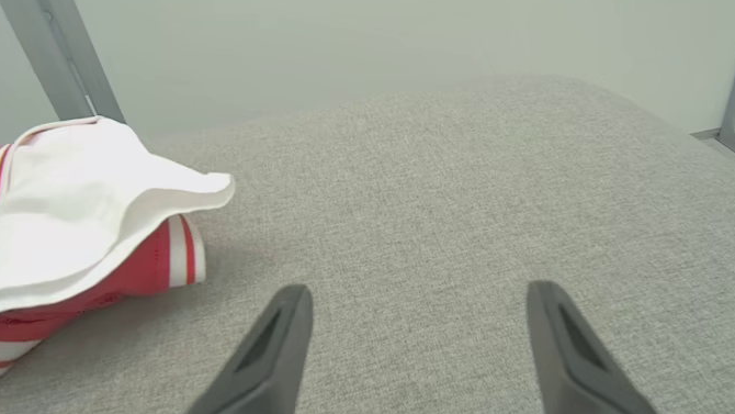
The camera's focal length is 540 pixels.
Prompt: Which of the two, the surface at (662, 282) or the surface at (280, 21), is further from the camera?
Response: surface at (280, 21)

Prompt: Distance of the surface at (235, 264) from the lens in cm? Digits only.
Response: 27.5

Prompt: How far is the surface at (564, 2) from me, looking through this camera in cm? Digits only.
Response: 77.1

Prompt: What's farther from the viewpoint: the surface at (348, 161) or the surface at (187, 137)?
Response: surface at (187, 137)

Prompt: Depth of the surface at (633, 230) from the viewer in cm? Digits only.
Response: 27.1

